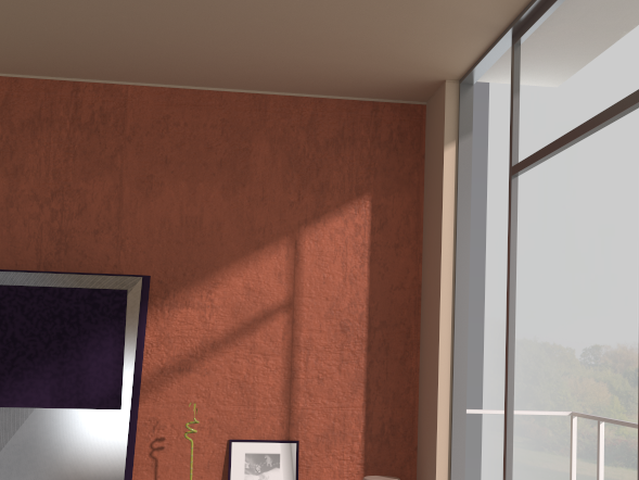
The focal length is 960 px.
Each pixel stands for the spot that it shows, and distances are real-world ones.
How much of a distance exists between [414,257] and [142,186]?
1.89m

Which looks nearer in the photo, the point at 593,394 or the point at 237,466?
the point at 237,466

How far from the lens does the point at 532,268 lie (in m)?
23.4

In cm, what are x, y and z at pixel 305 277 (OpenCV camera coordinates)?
(-9, 25, 648)

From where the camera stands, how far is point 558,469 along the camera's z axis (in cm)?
2250

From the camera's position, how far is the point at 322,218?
653 centimetres

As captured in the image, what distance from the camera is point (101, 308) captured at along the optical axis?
5924 millimetres

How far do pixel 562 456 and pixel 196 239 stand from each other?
18087 mm

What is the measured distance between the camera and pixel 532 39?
17.4 feet

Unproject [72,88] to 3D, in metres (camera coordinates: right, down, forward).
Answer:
(-1.63, -0.99, 6.46)

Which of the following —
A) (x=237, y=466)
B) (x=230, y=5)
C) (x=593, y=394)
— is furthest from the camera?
(x=593, y=394)

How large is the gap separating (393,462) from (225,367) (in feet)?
4.25

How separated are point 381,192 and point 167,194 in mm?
1438

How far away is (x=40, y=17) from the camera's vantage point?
17.4 feet

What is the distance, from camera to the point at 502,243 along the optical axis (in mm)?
23954

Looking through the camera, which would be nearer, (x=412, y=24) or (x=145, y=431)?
(x=412, y=24)

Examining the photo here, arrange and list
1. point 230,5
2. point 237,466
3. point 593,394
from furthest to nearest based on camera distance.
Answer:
point 593,394, point 237,466, point 230,5

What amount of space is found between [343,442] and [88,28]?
3052 mm

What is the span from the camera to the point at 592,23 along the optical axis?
4998 millimetres

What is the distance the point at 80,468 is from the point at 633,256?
60.9ft

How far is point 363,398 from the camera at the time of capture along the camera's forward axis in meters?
6.43

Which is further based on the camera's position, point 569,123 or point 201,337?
point 569,123

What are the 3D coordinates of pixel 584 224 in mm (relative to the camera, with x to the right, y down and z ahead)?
(6341, -377, 22853)
